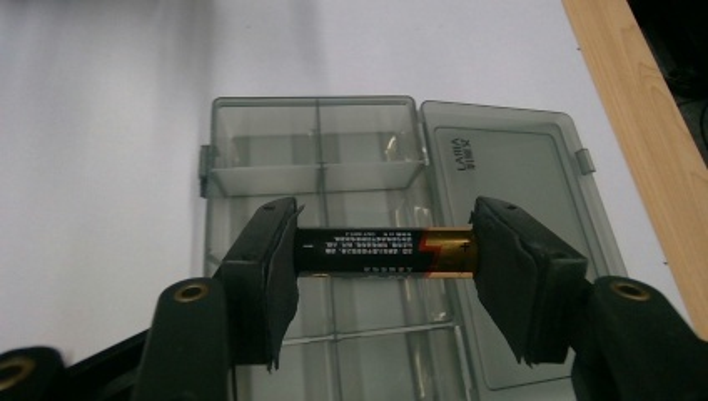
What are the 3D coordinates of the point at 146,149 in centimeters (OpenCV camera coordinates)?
(-14.4, -3.5, 25.1)

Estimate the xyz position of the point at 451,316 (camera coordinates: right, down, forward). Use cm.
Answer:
(5.5, 6.5, 20.2)

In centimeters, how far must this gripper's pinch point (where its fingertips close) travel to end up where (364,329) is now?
13.6

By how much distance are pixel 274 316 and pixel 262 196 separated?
0.18m

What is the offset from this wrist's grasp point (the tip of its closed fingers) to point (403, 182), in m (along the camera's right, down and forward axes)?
(0.026, -0.019, 0.140)

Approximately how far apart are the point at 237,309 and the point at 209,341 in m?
0.01

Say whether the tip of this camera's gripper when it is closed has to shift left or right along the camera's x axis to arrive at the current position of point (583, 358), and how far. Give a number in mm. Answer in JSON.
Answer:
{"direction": "right", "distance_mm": 31}

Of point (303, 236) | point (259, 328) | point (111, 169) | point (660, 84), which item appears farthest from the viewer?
point (660, 84)

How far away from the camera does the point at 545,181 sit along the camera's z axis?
0.28 metres

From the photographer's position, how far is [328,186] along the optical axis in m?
0.24

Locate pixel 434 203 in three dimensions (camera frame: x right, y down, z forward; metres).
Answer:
(0.051, 0.002, 0.228)

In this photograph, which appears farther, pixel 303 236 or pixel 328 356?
pixel 328 356

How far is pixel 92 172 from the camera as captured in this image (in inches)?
9.48

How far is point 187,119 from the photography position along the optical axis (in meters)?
0.26

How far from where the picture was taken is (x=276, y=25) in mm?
302

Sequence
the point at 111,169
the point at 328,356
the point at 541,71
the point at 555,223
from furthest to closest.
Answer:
1. the point at 541,71
2. the point at 555,223
3. the point at 111,169
4. the point at 328,356

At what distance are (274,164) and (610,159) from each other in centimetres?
26.8

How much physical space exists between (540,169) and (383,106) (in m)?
0.14

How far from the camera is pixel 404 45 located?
12.24 inches

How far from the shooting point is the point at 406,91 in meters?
0.29

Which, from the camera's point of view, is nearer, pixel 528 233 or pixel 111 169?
pixel 528 233

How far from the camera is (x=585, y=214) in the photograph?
0.27m

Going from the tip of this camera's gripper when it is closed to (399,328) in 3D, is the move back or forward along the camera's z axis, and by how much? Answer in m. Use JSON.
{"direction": "forward", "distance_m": 0.115}

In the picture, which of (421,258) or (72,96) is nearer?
(421,258)

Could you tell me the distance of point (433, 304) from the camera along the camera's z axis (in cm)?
23.4

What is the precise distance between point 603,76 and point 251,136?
338mm

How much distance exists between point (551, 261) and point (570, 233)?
0.782ft
